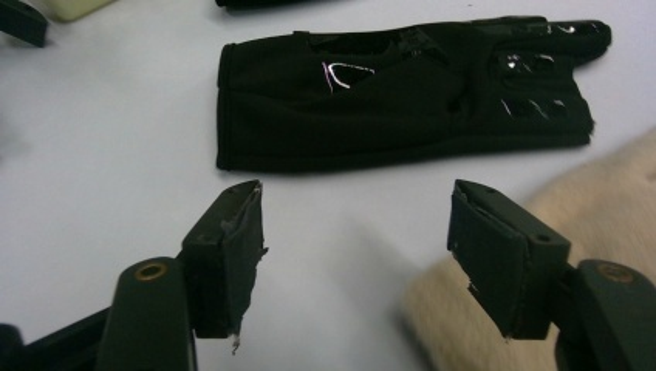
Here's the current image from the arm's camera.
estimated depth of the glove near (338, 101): 172 mm
